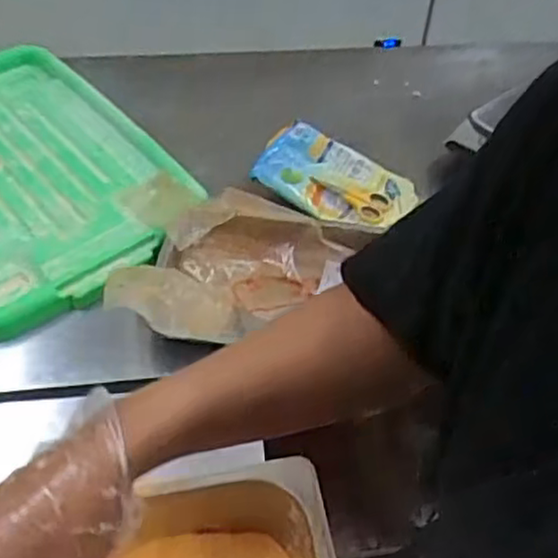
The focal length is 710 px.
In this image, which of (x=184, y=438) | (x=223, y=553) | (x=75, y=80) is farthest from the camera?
(x=75, y=80)

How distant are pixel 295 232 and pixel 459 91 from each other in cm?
50.9

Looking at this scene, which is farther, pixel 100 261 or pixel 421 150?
pixel 421 150

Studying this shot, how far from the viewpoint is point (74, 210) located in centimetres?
92.4

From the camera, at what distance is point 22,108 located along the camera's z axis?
105.6cm

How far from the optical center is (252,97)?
128.4cm

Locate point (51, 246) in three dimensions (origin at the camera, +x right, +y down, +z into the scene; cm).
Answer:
(-28.5, -4.1, 89.2)

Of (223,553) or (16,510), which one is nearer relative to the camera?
(16,510)

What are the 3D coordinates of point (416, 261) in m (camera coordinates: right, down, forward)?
(0.082, -0.011, 0.419)

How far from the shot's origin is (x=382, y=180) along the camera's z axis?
3.324 ft

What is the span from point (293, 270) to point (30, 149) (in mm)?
409

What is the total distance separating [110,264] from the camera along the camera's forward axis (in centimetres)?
88.5

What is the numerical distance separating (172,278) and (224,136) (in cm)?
59.0

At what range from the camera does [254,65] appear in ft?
4.048

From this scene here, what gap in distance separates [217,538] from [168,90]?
0.842 m

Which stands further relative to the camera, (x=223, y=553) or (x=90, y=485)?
(x=223, y=553)

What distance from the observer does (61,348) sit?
2.712ft

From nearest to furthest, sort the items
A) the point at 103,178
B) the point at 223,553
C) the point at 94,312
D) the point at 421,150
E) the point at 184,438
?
the point at 184,438 < the point at 223,553 < the point at 94,312 < the point at 103,178 < the point at 421,150

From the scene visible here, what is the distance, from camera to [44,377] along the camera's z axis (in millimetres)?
806

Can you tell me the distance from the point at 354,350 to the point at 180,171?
57.7 cm

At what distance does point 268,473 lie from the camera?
0.583 m

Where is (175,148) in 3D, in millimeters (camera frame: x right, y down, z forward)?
(-195, -248, 1341)

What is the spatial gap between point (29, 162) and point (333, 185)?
1.388 feet
